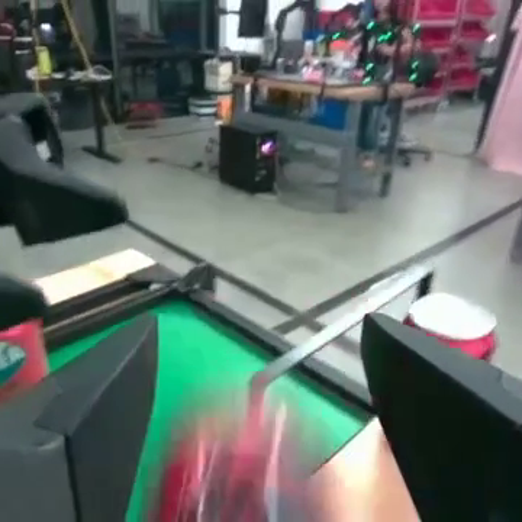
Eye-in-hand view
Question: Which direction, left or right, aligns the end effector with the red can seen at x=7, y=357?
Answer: left

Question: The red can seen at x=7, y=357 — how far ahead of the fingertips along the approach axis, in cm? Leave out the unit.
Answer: 26

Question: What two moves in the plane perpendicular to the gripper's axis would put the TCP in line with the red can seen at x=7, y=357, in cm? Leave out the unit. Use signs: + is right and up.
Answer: -21, -17

